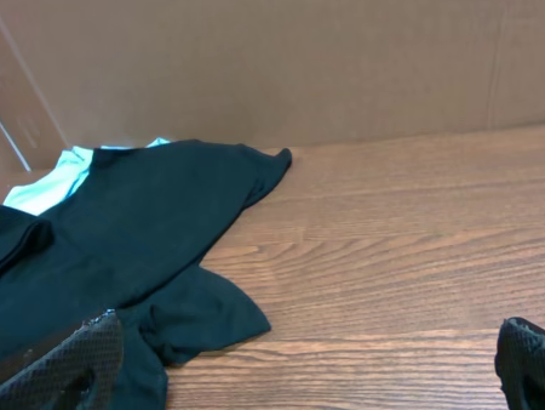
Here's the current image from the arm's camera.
Please report the distance between the fingertips and the cloth @ [24, 277]. -> ~14.2 in.
